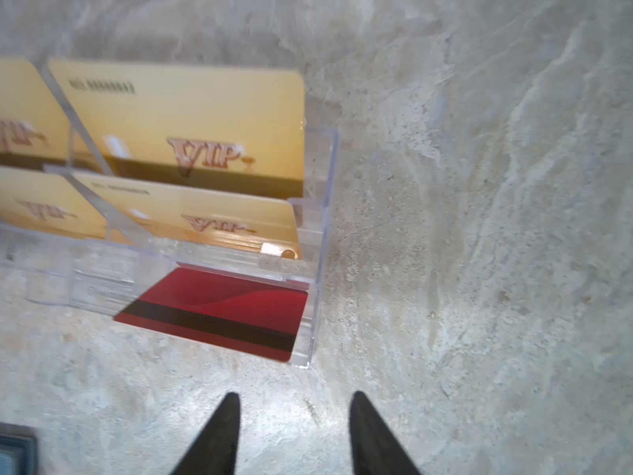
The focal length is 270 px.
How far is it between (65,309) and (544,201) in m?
0.349

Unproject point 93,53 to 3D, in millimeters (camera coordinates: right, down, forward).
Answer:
(-181, -140, 209)

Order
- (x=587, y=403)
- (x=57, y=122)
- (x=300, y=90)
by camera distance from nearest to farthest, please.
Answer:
(x=300, y=90), (x=57, y=122), (x=587, y=403)

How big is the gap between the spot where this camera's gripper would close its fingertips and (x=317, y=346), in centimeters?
9.1

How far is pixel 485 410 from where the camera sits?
17.0cm

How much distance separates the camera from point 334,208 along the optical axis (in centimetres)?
18.7

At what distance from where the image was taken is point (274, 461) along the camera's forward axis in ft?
0.571

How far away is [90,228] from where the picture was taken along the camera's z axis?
137mm

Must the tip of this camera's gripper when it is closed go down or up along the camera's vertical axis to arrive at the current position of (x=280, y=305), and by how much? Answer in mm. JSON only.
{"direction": "up", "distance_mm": 22}

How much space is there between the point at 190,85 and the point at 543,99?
8.10 inches

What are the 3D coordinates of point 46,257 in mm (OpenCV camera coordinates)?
(-222, 15, 197)

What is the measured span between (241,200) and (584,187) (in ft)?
0.666

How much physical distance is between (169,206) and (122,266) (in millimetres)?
121

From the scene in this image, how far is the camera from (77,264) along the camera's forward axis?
194 mm

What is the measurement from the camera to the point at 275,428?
176 millimetres

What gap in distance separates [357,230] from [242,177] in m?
0.097

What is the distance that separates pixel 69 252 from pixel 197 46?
18.2 cm

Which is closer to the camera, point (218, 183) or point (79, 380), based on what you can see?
point (218, 183)

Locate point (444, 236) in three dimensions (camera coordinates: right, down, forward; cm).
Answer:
(8.1, 0.1, 18.1)

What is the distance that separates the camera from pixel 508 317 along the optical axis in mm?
175

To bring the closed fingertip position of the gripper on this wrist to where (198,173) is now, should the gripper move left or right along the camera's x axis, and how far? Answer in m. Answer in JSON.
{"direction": "left", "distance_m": 0.040}

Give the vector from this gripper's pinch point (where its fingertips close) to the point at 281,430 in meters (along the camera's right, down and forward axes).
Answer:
(-0.014, 0.069, 0.086)

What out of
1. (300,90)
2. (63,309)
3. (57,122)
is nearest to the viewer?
(300,90)

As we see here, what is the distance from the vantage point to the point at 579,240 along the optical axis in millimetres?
176

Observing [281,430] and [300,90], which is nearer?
[300,90]

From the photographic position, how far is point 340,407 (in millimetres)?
175
